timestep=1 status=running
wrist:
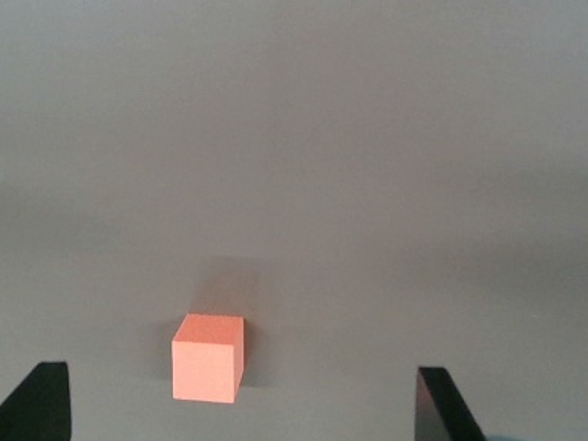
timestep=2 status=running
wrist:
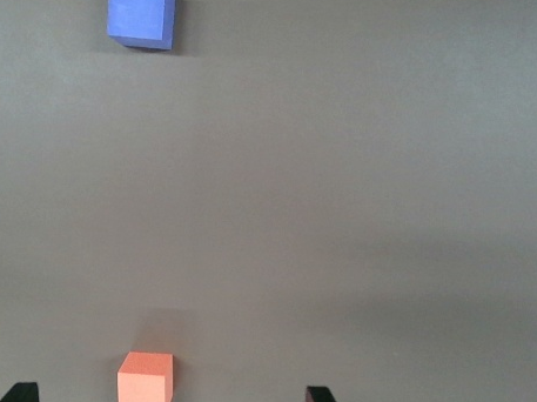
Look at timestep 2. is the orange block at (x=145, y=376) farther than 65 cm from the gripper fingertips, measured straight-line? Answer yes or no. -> No.
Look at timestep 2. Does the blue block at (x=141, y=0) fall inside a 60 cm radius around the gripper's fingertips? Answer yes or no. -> Yes.
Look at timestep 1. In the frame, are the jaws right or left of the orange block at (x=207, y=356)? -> Right.
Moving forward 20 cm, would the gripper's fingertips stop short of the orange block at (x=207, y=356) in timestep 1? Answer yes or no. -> Yes.
